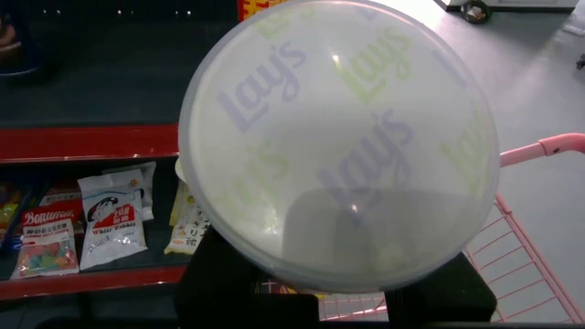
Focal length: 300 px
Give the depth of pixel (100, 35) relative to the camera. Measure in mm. 471 mm.
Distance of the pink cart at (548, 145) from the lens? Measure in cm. 44.0 cm.
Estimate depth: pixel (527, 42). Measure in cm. 257.9 cm.
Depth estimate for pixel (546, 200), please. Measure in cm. 146.5 cm.
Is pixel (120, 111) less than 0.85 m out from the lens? Yes.
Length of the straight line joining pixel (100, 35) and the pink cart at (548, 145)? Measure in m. 0.704 m.
